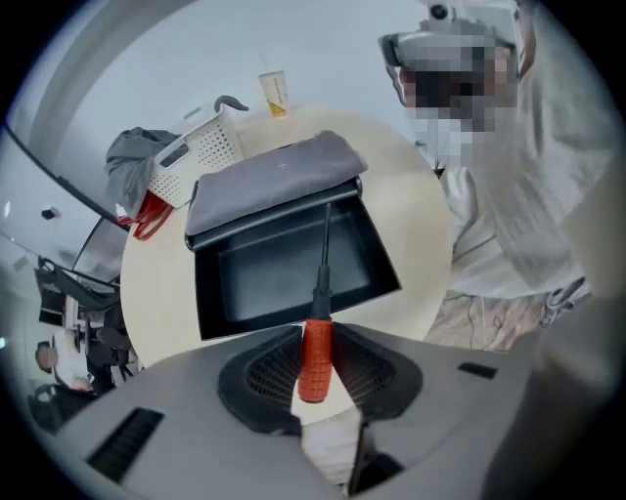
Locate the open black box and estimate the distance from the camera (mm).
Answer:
[283,269], 208 mm

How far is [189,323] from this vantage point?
0.194 metres

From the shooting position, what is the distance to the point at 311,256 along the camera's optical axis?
209 mm

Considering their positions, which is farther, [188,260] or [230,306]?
[188,260]

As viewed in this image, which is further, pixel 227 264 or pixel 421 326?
pixel 227 264

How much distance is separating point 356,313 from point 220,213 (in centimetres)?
21.6

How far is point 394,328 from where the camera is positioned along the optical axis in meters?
0.167

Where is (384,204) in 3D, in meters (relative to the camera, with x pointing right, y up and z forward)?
(0.123, 0.080, 0.236)

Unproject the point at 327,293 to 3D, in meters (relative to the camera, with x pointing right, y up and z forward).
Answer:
(0.011, -0.036, 0.120)

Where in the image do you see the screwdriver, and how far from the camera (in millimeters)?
(314, 357), 101 millimeters

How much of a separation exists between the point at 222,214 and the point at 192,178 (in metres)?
0.221

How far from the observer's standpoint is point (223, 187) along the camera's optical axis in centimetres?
18.2

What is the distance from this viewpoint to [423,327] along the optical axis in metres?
0.161

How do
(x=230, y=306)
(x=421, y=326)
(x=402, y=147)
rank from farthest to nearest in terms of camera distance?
(x=402, y=147), (x=230, y=306), (x=421, y=326)

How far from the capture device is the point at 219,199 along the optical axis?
0.567 ft

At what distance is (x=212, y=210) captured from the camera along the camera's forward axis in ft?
0.545

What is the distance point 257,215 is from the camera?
0.172 metres

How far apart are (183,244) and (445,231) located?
0.513m
